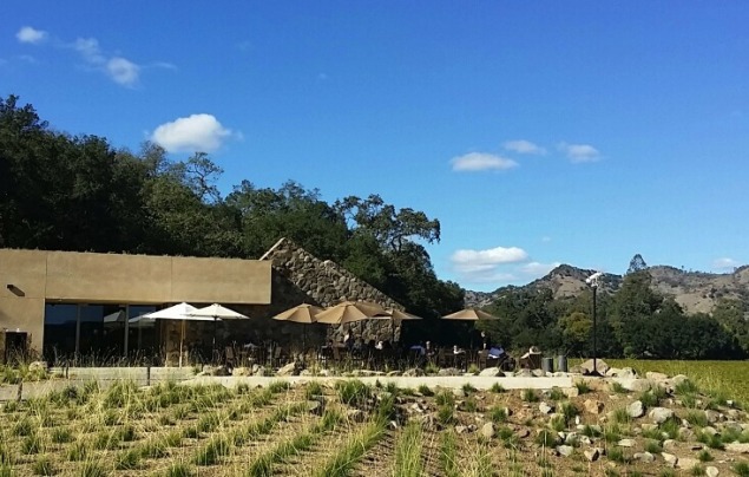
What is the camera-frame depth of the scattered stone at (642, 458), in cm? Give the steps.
Edge pixels: (633, 457), (655, 457)
True size parallel to the image plane: about 36.1 cm
Size in pixels = 655 - 633 = 22 px
Focal length: about 850 px
Depth = focal length * true size / size in pixels = 850 * 36.1 / 22 = 1394.8 cm
